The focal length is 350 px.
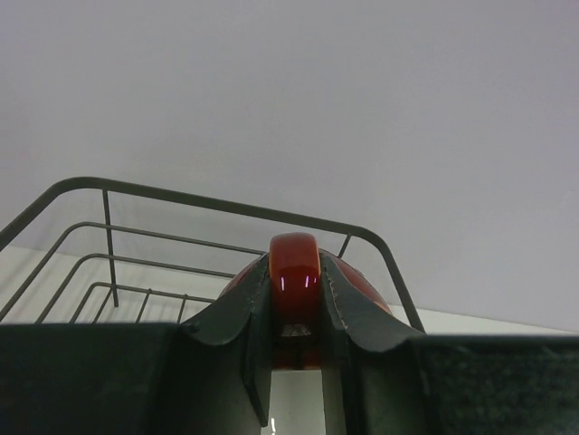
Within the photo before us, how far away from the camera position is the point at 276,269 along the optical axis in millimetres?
115

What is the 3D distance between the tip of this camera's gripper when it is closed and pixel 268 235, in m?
0.19

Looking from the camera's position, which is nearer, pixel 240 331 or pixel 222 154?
pixel 240 331

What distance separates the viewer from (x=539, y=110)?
0.27 m

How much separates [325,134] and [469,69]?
0.368 feet

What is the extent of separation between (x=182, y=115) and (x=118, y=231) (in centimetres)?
13.4

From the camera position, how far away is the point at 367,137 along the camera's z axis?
28.0cm

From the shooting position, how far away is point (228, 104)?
262 millimetres

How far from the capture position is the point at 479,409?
2.9cm

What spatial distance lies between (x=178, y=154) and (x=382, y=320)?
0.806ft

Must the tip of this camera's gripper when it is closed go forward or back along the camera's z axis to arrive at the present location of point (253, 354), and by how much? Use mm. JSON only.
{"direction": "back", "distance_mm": 69}

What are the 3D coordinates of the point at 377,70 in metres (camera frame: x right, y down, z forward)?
(0.059, -0.105, 0.250)

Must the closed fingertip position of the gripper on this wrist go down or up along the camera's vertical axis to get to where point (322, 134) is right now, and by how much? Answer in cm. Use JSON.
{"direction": "up", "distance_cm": 8.4}

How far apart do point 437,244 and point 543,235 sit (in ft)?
0.34

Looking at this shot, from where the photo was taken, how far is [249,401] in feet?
0.28

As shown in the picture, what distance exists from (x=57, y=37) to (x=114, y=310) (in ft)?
0.70

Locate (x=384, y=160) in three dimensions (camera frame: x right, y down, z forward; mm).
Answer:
(74, -47, 292)

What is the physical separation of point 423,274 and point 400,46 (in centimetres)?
22.5

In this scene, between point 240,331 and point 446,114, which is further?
point 446,114

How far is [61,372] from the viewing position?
32 mm

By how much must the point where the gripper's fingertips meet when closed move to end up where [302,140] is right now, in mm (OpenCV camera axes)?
(6, -80, 131)

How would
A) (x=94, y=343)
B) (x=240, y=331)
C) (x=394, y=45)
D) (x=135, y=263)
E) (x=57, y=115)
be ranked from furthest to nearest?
(x=135, y=263), (x=57, y=115), (x=394, y=45), (x=240, y=331), (x=94, y=343)

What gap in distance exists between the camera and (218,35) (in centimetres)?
23.5

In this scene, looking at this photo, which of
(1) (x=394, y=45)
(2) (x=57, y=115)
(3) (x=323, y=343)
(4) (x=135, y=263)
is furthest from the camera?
(4) (x=135, y=263)

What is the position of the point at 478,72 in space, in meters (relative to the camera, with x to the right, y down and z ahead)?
(0.132, -0.105, 0.252)

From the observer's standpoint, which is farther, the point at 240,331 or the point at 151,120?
the point at 151,120

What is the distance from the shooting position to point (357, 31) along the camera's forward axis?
0.772 ft
